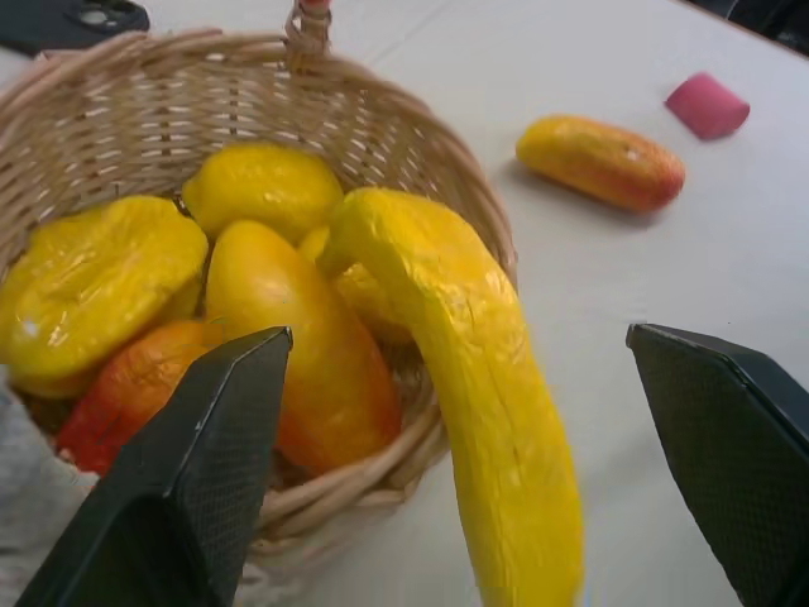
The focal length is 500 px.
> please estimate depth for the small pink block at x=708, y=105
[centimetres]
43.0 centimetres
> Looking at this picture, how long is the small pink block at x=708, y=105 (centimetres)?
6.2 centimetres
